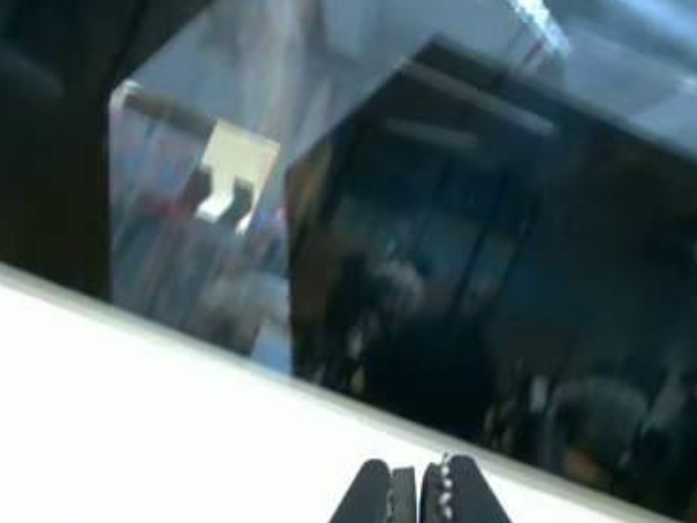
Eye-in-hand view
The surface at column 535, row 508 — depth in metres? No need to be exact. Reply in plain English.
From the lens, the surface at column 535, row 508 is about 0.69m away.
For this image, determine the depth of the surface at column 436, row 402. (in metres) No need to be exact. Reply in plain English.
The distance between the lens and the surface at column 436, row 402 is 0.69m.
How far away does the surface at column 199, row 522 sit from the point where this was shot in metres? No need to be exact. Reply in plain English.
The camera sees the surface at column 199, row 522 at a depth of 0.65m.
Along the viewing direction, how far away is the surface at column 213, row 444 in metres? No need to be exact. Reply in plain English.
The surface at column 213, row 444 is at a depth of 0.67m.
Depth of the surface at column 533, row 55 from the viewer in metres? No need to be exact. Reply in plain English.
The camera is separated from the surface at column 533, row 55 by 0.67m.
